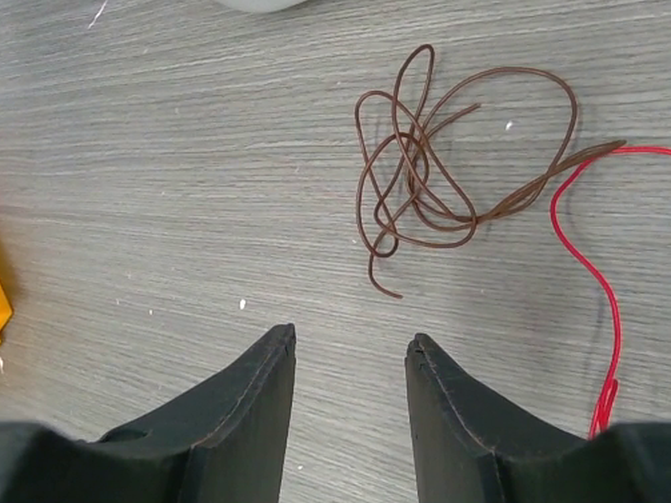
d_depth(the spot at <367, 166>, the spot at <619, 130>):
52mm
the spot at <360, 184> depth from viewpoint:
262mm
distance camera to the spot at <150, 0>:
350mm
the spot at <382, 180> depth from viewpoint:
257mm
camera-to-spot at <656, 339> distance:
193mm
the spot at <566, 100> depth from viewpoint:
213mm
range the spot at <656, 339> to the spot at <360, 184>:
147mm
